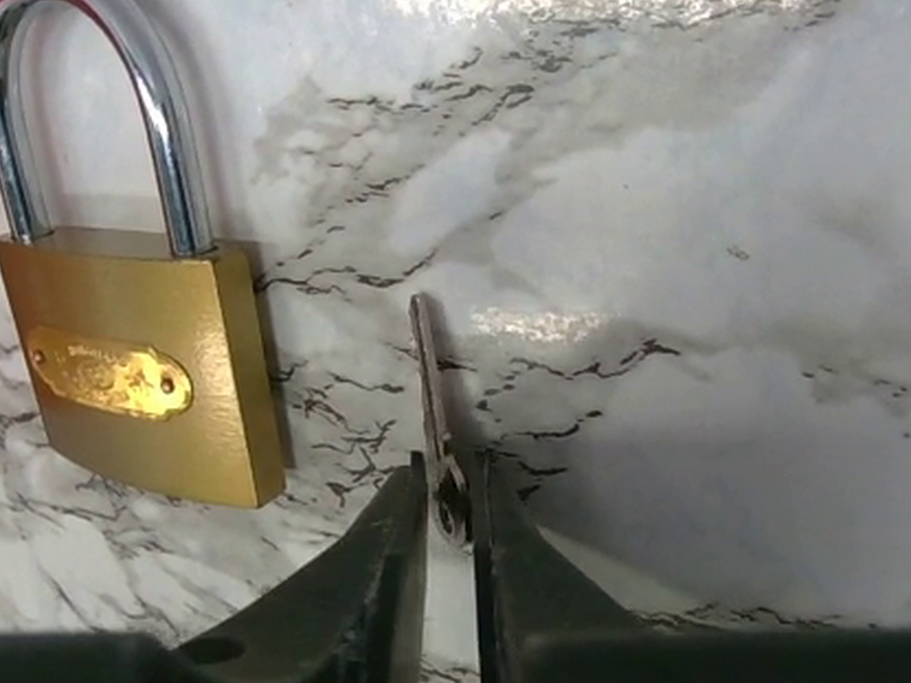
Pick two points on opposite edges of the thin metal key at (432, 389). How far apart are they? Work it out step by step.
Actual span ≈ 4.6 cm
Endpoints: (418, 294), (455, 540)
Apparent span = √((455 - 418)² + (540 - 294)²) = 249 px
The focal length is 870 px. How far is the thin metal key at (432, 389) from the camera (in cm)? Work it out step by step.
Distance = focal length × actual span / apparent span = 870 × 4.6 / 249 = 16.1 cm
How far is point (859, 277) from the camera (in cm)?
10.9
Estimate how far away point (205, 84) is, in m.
0.152
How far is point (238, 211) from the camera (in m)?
0.159
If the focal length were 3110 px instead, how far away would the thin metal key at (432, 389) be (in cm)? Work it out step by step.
Distance = focal length × actual span / apparent span = 3110 × 4.6 / 249 = 57.5 cm
